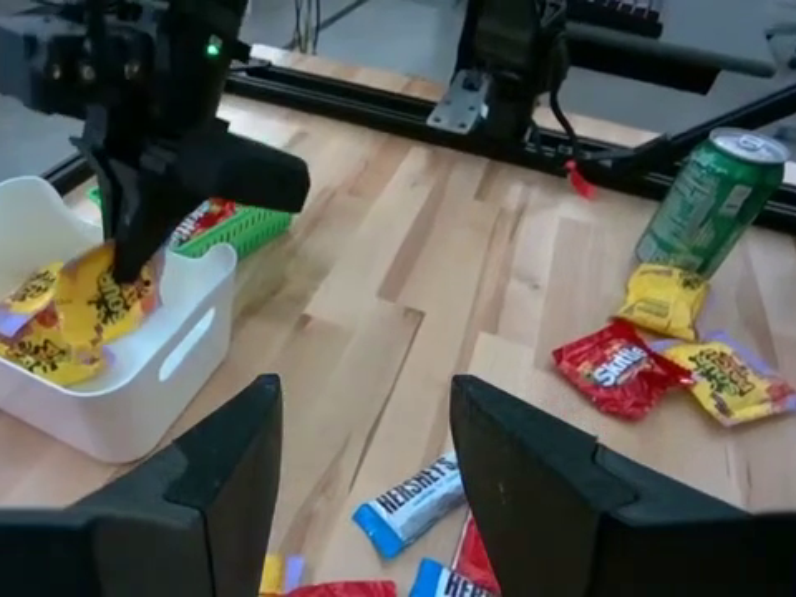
If a person nudged the white bin at column 110, row 415 into line with the gripper, toward which side of the image would they nudge it?
Options: left | right
right

Moving left or right — which one takes the gripper away from the red packet at column 607, row 362?
Options: right | left
left

The yellow Sour Patch packet at column 740, row 390 is fixed in place; which horizontal direction should the white bin at column 110, row 415 be shifted to reach it?
Options: right | left
right

